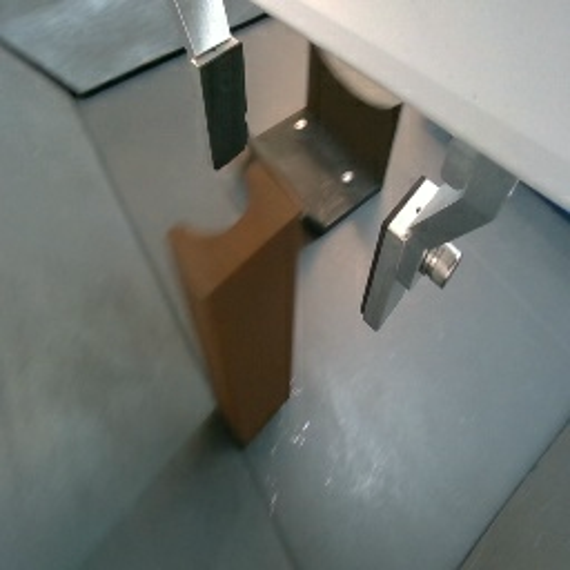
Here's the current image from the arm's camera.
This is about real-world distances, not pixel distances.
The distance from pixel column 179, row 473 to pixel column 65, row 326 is ten centimetres.
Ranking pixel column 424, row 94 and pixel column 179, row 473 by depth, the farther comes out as pixel column 179, row 473.
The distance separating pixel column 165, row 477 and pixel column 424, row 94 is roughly eighteen centimetres.
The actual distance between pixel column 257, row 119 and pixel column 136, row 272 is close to twenty centimetres.
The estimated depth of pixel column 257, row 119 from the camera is forty centimetres.
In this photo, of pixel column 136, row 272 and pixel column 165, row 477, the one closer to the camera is pixel column 165, row 477.
